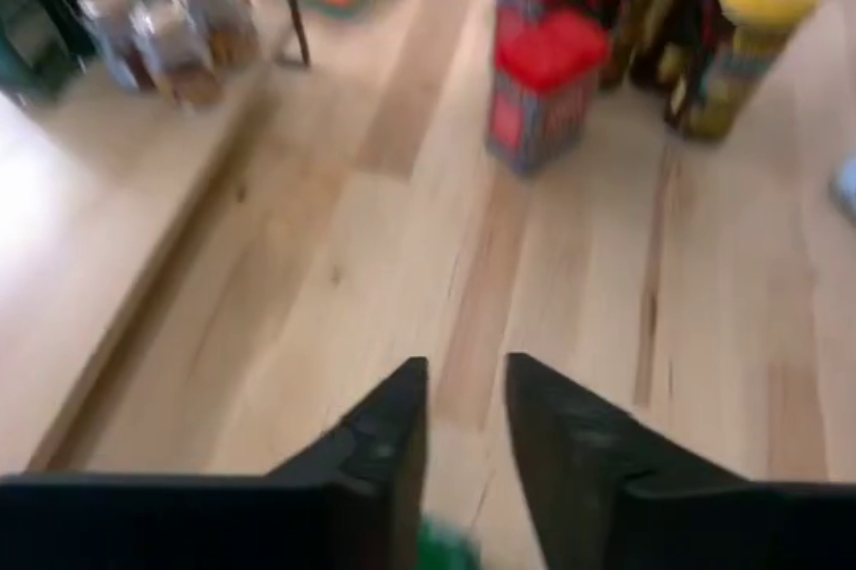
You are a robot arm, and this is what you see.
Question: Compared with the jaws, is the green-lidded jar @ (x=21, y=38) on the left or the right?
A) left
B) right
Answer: A

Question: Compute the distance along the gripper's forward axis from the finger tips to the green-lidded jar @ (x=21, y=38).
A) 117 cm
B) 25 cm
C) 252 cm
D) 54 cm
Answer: B

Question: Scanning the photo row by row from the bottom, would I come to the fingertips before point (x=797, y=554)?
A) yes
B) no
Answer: B

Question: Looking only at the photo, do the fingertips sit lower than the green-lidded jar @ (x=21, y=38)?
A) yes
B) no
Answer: A

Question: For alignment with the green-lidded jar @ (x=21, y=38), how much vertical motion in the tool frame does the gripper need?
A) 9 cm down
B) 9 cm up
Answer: B

